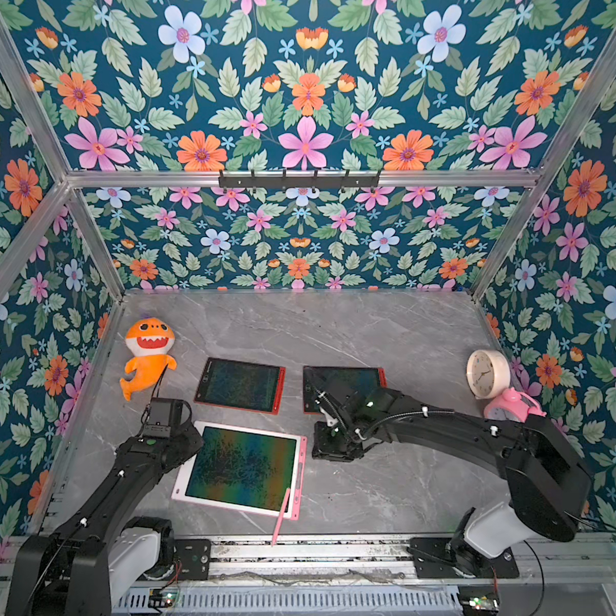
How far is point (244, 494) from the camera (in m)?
0.838
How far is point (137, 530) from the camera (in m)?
0.642
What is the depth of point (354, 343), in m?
1.100
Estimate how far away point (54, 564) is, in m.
0.438
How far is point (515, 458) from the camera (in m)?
0.445
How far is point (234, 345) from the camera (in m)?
1.095
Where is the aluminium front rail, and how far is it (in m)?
(234, 558), 0.766 m
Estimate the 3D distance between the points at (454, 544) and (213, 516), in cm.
47.5
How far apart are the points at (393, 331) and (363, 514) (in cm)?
53.2
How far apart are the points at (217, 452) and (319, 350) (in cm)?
40.0
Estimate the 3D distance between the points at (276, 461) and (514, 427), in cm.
53.4
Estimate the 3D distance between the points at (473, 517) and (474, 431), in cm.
25.4
